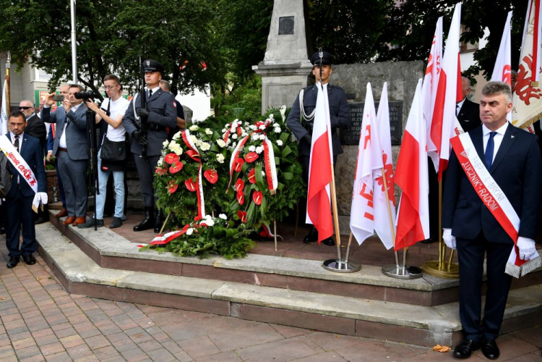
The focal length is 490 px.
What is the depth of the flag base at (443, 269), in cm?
448.8
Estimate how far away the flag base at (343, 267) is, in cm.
463.3
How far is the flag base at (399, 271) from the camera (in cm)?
445.3
